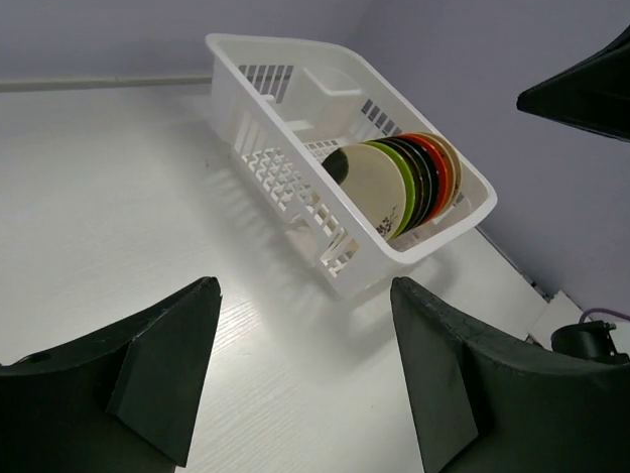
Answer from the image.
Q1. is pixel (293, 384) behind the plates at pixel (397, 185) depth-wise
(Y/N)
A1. N

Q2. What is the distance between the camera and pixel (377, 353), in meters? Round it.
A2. Pixel (377, 353) is at a depth of 0.51 meters.

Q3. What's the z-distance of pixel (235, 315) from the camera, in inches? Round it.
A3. From the viewpoint of this photo, pixel (235, 315) is 18 inches away.

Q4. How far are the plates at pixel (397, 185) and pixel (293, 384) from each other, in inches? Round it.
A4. As the crow flies, the plates at pixel (397, 185) to pixel (293, 384) is 11 inches.

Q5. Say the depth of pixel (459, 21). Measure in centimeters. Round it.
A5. The distance from the camera to pixel (459, 21) is 80 centimeters.

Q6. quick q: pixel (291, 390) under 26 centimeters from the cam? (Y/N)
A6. N

